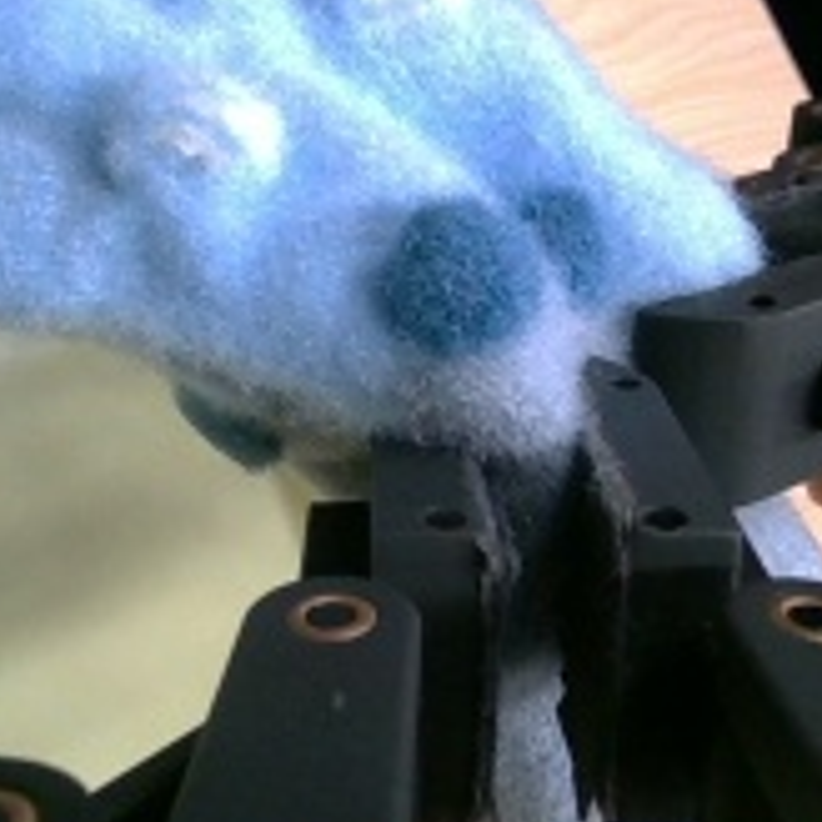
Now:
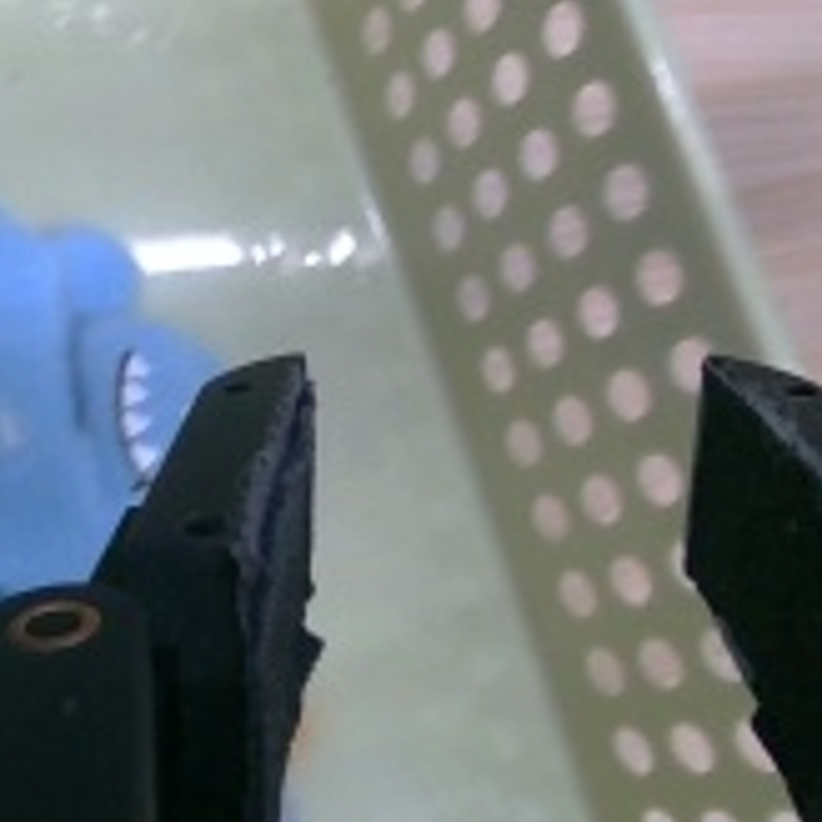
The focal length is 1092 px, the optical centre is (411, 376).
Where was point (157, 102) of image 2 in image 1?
out of view
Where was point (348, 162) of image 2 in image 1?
hidden
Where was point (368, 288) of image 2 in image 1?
hidden
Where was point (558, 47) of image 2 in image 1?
hidden
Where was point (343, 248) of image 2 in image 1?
hidden
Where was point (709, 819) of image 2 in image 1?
hidden
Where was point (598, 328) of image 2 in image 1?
hidden
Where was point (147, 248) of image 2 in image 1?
out of view
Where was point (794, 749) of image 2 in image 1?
on the gripper
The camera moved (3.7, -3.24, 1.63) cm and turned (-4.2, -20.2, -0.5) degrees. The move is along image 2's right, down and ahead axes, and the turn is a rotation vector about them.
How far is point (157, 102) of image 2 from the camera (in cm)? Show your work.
Match in image 1: out of view, so can't triangulate
Estimated depth ≈ 22.2 cm
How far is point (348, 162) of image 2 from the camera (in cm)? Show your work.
Match in image 1: hidden, so can't triangulate
Estimated depth ≈ 23.7 cm
